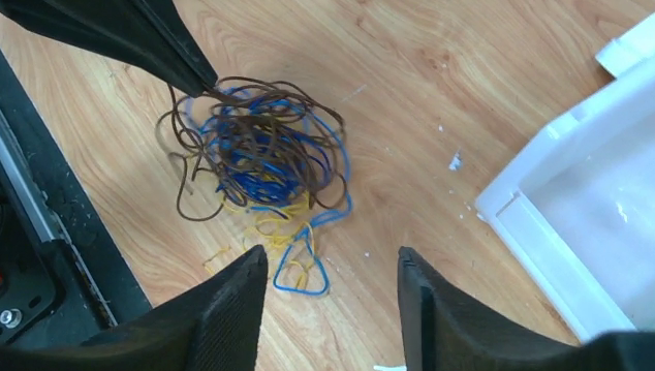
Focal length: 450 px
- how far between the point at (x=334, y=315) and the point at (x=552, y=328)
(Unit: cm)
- About 13.2 centimeters
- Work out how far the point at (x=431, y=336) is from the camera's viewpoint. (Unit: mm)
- About 85 millimeters
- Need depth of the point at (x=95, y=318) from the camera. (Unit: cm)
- About 32.9 centimeters
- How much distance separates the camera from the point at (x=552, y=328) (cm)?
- About 25.0 centimeters
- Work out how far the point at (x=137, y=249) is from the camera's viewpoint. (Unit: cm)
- About 33.7 centimeters
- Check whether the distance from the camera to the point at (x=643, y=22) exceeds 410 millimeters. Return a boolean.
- False
